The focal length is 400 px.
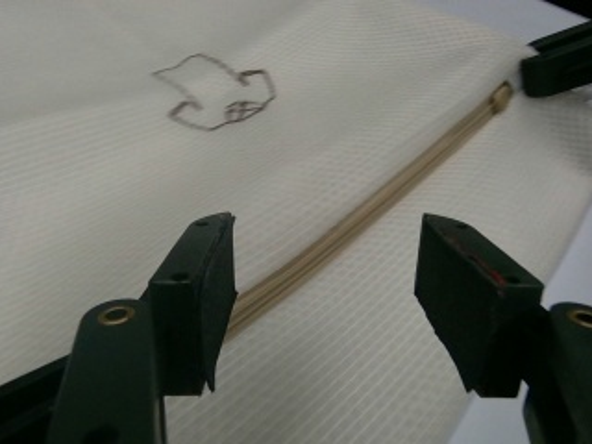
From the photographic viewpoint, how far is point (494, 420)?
0.480ft

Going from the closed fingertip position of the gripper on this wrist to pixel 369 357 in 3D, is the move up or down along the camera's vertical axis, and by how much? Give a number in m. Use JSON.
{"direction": "down", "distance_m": 0.044}

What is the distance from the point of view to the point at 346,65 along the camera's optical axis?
0.268 m

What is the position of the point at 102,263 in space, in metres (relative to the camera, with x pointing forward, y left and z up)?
(0.160, 0.078, -0.017)

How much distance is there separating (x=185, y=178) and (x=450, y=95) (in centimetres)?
15.6

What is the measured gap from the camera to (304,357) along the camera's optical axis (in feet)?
0.484

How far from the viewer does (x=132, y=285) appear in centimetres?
15.5

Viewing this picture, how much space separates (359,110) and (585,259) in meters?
0.140

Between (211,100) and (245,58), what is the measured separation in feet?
0.155

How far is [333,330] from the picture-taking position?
156mm

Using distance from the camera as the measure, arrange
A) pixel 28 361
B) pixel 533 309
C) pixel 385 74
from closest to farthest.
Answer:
pixel 533 309 < pixel 28 361 < pixel 385 74

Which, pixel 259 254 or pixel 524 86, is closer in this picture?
pixel 259 254

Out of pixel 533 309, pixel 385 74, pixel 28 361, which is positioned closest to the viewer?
pixel 533 309

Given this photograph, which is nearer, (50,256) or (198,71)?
(50,256)

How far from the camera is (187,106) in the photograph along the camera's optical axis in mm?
221

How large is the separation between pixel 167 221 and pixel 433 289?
0.123 m

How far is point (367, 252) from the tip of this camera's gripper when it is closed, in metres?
0.070

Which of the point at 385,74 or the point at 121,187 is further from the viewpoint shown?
the point at 385,74

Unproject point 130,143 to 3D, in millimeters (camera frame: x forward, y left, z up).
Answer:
(197, 82, 39)

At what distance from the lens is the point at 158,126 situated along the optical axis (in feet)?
0.682

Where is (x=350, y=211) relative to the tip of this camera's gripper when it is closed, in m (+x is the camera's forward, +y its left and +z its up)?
(0.071, -0.017, 0.012)

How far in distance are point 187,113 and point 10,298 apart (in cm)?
12.3

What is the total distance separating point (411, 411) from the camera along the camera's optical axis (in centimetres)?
14.2

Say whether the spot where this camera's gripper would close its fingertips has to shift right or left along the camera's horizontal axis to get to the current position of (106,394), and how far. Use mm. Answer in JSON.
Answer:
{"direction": "left", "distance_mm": 32}

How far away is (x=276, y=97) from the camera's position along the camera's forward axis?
0.237 meters

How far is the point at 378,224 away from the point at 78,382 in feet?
0.503

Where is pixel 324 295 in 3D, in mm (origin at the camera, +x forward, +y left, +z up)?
(164, -12, -30)
